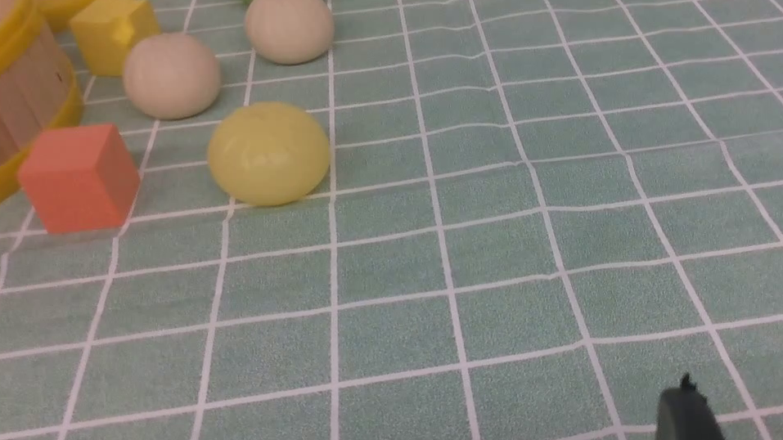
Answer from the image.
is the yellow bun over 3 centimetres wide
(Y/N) Y
